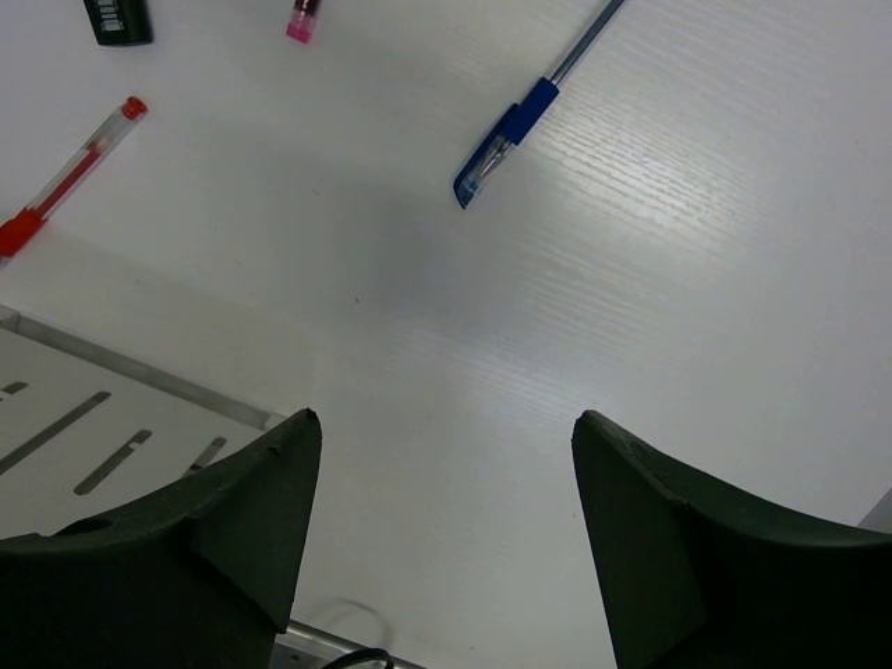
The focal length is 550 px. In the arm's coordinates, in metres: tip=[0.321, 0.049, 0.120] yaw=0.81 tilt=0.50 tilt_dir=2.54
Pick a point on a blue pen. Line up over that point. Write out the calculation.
Blue pen: pixel (512, 128)
Spot straight below the gripper: (471, 287)
Error right in the picture ≈ 0.017 m
Error up in the picture ≈ 0.075 m
Picture right, in the arm's axes = (cos(yaw), sin(yaw)) = (cos(0.81), sin(0.81)) = (0.689, 0.724)
Picture up, in the arm's axes = (-sin(yaw), cos(yaw)) = (-0.724, 0.689)
Move = error right × picture right + error up × picture up = 0.017 × (0.689, 0.724) + 0.075 × (-0.724, 0.689) = (-0.043, 0.064) m
New position = tip + move = (0.321, 0.049) + (-0.043, 0.064) = (0.278, 0.113) m
Length of the move = √((-0.043)² + 0.064²) = 0.077 m
Already lined up (within 0.02 m)? 0.077 ≥ 0.02, so no
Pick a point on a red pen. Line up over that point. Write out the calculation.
Red pen: pixel (20, 229)
Spot straight below the gripper: (471, 287)
Error right in the picture ≈ -0.231 m
Error up in the picture ≈ 0.028 m
Picture right, in the arm's axes = (cos(yaw), sin(yaw)) = (cos(0.81), sin(0.81)) = (0.689, 0.724)
Picture up, in the arm's axes = (-sin(yaw), cos(yaw)) = (-0.724, 0.689)
Move = error right × picture right + error up × picture up = -0.231 × (0.689, 0.724) + 0.028 × (-0.724, 0.689) = (-0.179, -0.148) m
New position = tip + move = (0.321, 0.049) + (-0.179, -0.148) = (0.142, -0.099) m
Length of the move = √((-0.179)² + (-0.148)²) = 0.232 m
Already lined up (within 0.02 m)? 0.232 ≥ 0.02, so no
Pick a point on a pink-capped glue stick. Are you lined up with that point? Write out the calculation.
Pink-capped glue stick: pixel (301, 24)
Spot straight below the gripper: (471, 287)
Error right in the picture ≈ -0.074 m
Error up in the picture ≈ 0.117 m
Picture right, in the arm's axes = (cos(yaw), sin(yaw)) = (cos(0.81), sin(0.81)) = (0.689, 0.724)
Picture up, in the arm's axes = (-sin(yaw), cos(yaw)) = (-0.724, 0.689)
Move = error right × picture right + error up × picture up = -0.074 × (0.689, 0.724) + 0.117 × (-0.724, 0.689) = (-0.136, 0.027) m
New position = tip + move = (0.321, 0.049) + (-0.136, 0.027) = (0.185, 0.076) m
Length of the move = √((-0.136)² + 0.027²) = 0.139 m
Lined up (within 0.02 m)? 0.139 ≥ 0.02, so no
